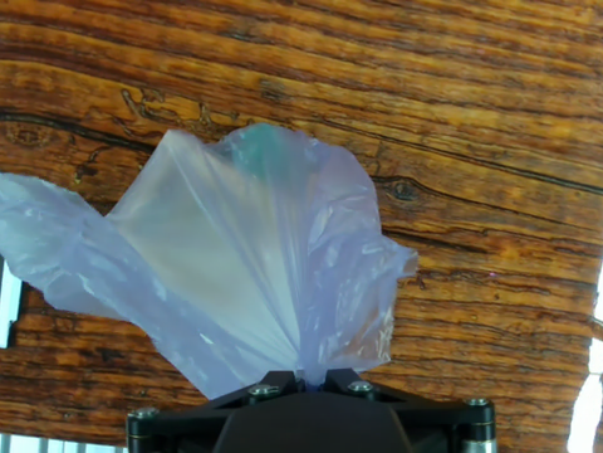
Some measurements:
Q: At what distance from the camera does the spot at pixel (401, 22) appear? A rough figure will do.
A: The spot at pixel (401, 22) has a depth from the camera of 0.59 meters.
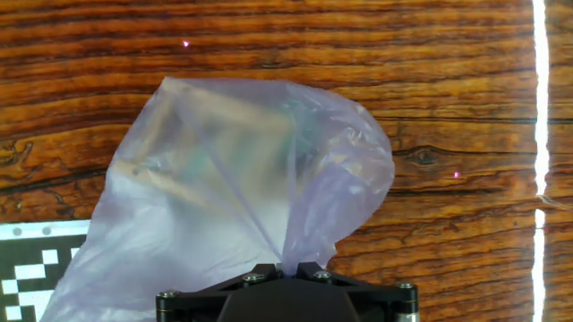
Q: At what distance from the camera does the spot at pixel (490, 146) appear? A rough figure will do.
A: The spot at pixel (490, 146) has a depth from the camera of 0.53 meters.
